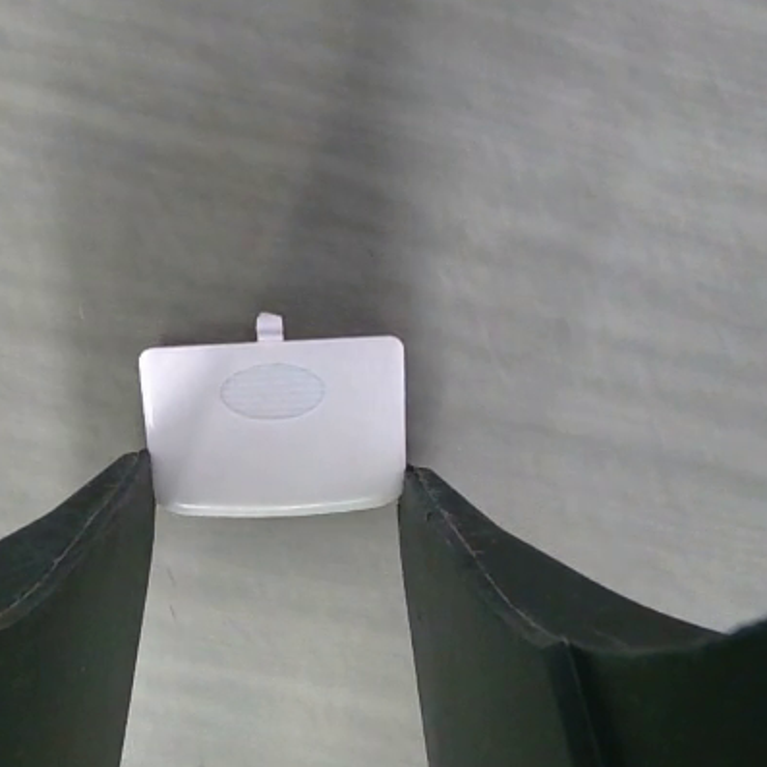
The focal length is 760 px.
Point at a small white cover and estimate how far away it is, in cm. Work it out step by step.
Location: (273, 408)
Edges: (145, 420), (404, 410)
Apparent size = √((404 - 145)² + (420 - 410)²) = 259 px
Actual size ≈ 4.8 cm
Depth = focal length · actual size / apparent size = 760 · 4.8 / 259 = 14.1 cm
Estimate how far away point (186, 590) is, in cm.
16.9
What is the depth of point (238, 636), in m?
0.174
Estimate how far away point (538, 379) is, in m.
0.148
